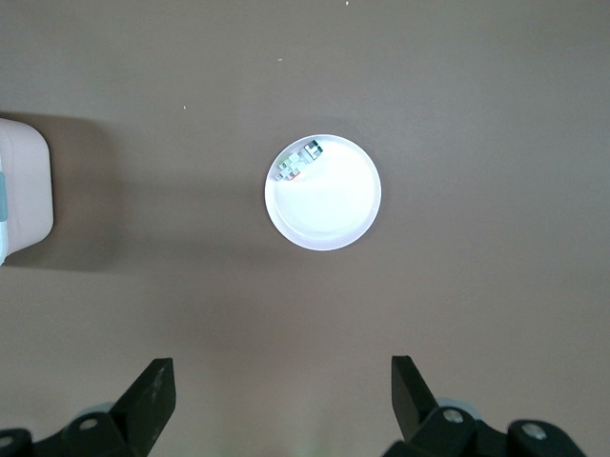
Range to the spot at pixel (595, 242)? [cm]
From the viewpoint of this photo, the spot at pixel (595, 242) is 61.0 centimetres away.

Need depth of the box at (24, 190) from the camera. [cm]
The box at (24, 190) lies at roughly 52.6 centimetres from the camera.

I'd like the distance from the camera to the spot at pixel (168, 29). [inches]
The camera is separated from the spot at pixel (168, 29) by 22.0 inches.

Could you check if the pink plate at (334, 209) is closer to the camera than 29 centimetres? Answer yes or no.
no

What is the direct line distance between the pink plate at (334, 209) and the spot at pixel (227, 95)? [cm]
Measured point to point, the pink plate at (334, 209) and the spot at pixel (227, 95) are 24.7 centimetres apart.

